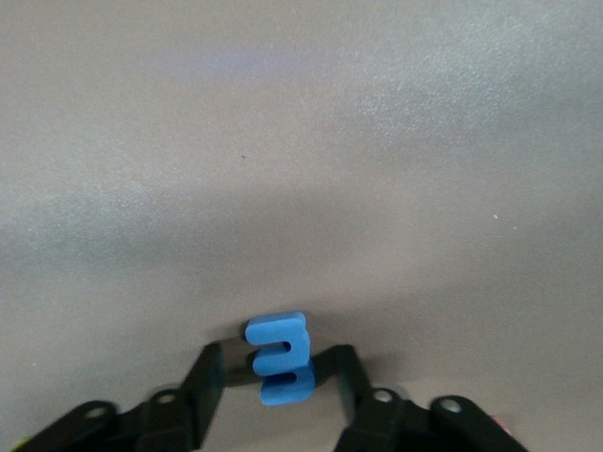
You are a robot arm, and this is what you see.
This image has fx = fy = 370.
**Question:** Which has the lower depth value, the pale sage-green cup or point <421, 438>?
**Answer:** I don't see any pale sage-green cup in this image.

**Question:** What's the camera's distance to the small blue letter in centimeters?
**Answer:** About 15.3 cm

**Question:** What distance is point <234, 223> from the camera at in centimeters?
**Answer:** About 14.6 cm

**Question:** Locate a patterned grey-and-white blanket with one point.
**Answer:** I can't spot any patterned grey-and-white blanket.

